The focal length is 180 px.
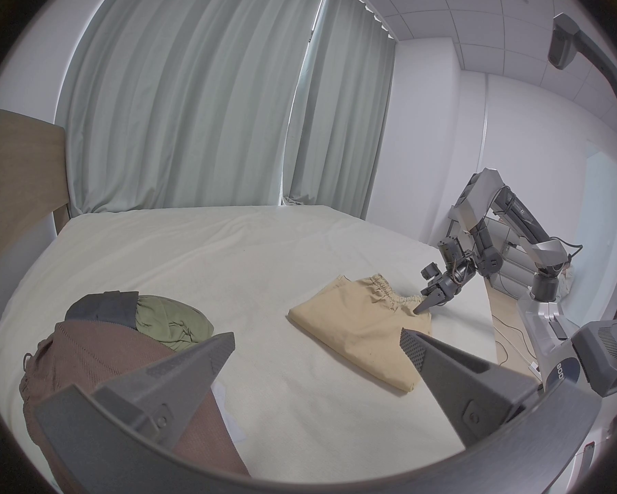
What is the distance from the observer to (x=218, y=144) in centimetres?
94.4

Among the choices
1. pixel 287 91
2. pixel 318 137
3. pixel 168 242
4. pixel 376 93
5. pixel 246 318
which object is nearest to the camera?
pixel 246 318

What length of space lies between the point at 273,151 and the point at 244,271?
1.090 metres

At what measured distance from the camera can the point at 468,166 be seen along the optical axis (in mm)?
1711

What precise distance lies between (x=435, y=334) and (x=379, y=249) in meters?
0.511

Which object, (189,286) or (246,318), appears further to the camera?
(189,286)

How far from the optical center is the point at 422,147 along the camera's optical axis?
1671 millimetres

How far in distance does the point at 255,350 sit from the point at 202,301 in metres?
0.157

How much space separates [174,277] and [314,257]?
419 millimetres

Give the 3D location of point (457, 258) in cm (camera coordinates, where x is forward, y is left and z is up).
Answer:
(34.3, -35.4, -2.8)

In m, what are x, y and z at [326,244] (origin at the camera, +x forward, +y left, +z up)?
(0.734, -0.077, 0.009)

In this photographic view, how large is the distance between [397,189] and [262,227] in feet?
6.046

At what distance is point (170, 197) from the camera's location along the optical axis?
886 millimetres

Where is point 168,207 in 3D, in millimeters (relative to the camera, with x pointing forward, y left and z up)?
(902, 854, 238)

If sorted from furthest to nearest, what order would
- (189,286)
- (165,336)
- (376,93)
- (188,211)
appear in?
(376,93) → (188,211) → (189,286) → (165,336)

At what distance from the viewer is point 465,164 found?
1.726 m

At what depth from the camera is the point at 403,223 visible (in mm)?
2004

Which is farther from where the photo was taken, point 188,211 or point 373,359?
point 188,211

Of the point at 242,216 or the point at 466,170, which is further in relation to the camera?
the point at 466,170

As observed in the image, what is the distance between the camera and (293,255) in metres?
0.596

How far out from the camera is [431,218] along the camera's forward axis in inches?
76.65

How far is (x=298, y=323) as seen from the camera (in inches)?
12.43

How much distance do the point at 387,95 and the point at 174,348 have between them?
2785 millimetres
